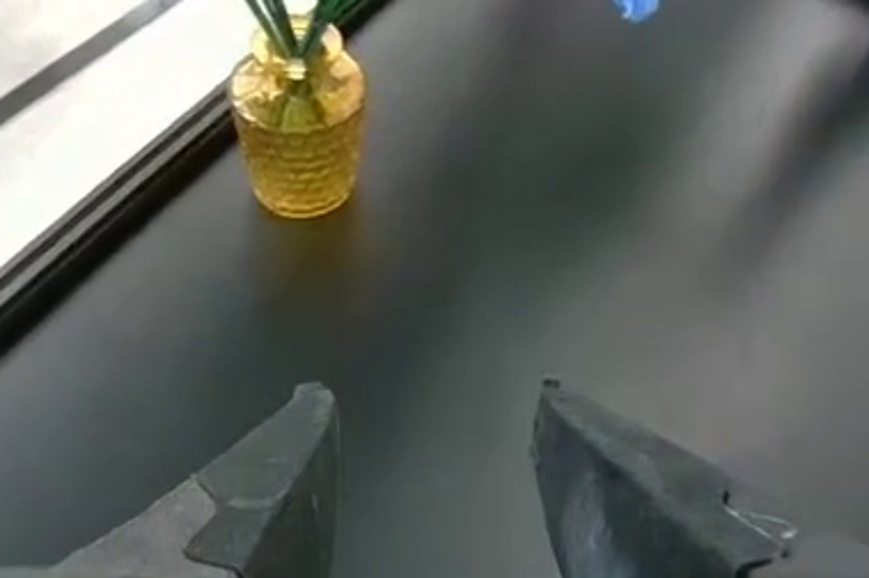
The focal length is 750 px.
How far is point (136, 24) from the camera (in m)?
1.866
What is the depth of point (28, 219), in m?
1.495
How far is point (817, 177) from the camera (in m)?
0.463
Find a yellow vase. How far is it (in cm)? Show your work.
Location: (299, 97)
Endpoints: (237, 128), (360, 120)
Apparent span = sqrt((360 - 237)^2 + (128 - 120)^2) = 123 px
True span: about 6.5 cm
Distance = focal length * true span / apparent span = 750 * 6.5 / 123 = 39.6 cm
